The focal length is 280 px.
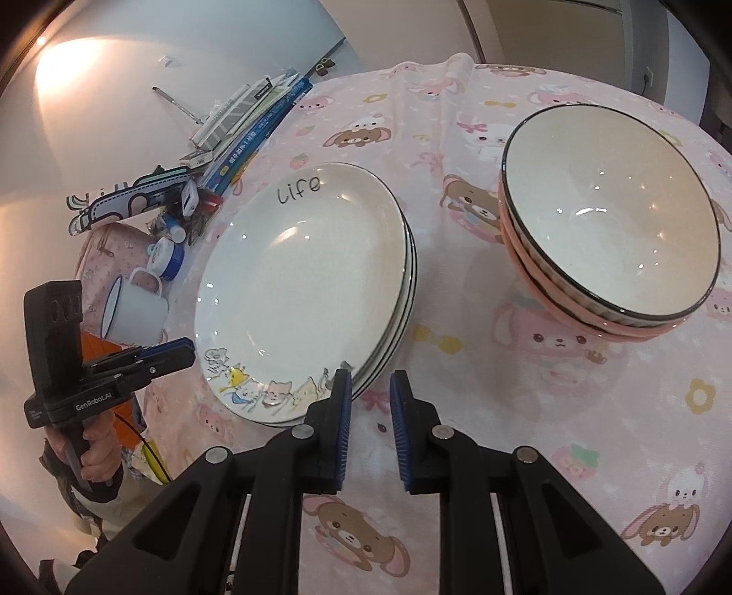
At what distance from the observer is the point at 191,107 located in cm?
148.7

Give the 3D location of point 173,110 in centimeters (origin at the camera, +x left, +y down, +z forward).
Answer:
(145.5, -149.2, 136.9)

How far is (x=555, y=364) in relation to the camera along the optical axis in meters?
0.137

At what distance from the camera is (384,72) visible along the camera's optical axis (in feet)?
1.097

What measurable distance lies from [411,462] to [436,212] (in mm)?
183

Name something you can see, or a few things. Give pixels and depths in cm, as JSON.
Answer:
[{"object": "white mug", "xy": [132, 311], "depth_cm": 30.1}]

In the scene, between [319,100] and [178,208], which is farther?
[178,208]

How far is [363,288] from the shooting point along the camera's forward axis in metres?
0.179

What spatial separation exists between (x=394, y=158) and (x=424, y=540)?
12.50 inches

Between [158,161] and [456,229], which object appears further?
[158,161]

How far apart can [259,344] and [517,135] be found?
223 mm

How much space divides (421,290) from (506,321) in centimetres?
5.9

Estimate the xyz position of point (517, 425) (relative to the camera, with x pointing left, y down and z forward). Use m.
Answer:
(-0.088, 0.069, 0.133)

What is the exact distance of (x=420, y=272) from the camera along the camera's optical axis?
0.189 metres

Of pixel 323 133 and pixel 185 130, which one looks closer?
pixel 323 133

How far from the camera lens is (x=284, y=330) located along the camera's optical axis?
207 mm

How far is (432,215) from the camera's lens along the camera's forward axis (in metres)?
0.205

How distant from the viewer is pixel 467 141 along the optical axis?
8.54 inches
